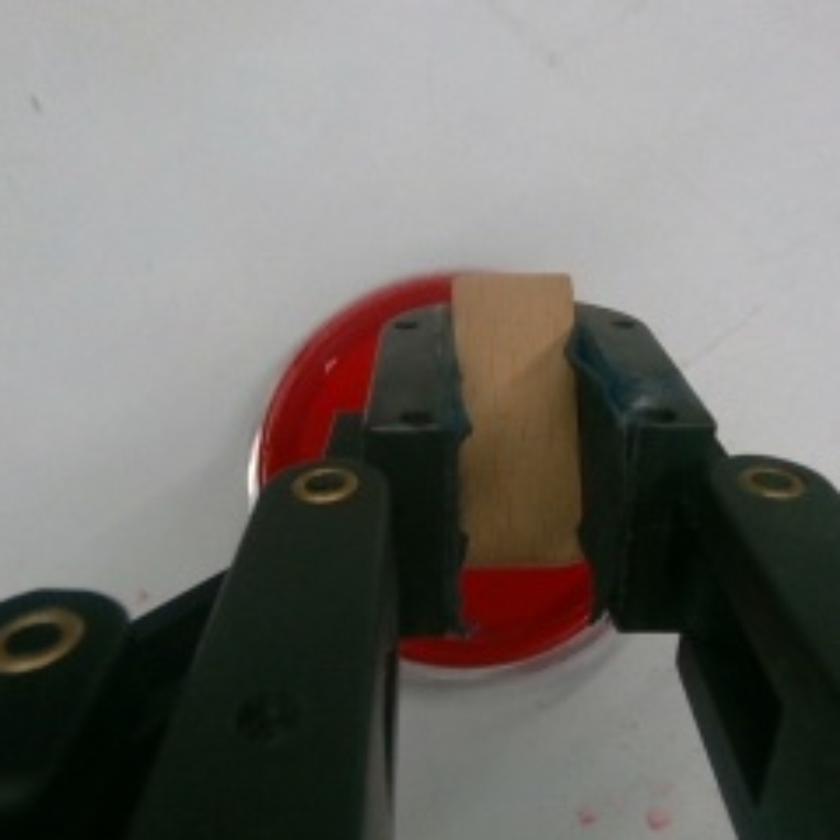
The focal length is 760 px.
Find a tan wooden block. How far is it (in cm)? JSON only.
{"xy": [512, 411], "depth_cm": 10.2}
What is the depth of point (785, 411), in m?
0.160
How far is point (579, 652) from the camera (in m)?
0.143
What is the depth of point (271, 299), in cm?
16.7
